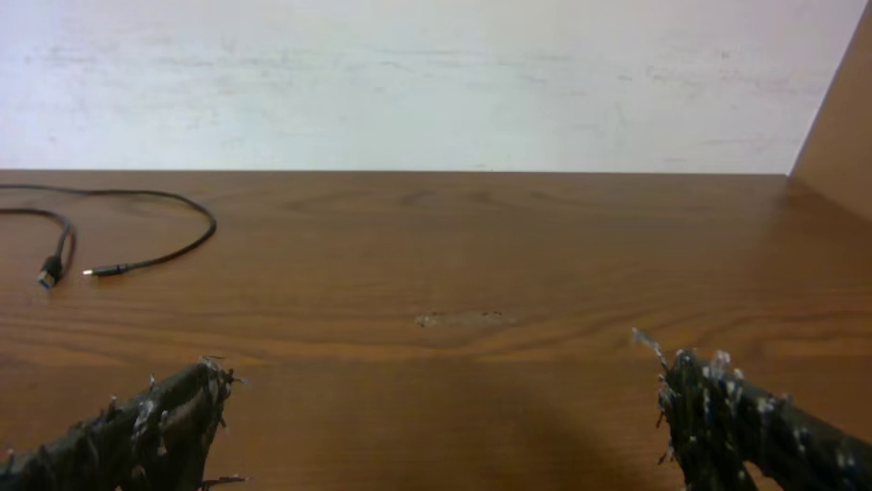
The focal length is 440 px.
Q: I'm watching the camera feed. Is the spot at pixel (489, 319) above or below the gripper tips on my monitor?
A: above
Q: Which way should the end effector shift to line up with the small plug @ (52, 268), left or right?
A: left
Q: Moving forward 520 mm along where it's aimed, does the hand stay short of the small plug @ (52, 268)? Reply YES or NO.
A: NO
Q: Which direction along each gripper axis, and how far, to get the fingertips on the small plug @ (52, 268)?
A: left 339 mm, down 110 mm and forward 271 mm
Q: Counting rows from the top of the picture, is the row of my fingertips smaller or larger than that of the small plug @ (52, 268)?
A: larger
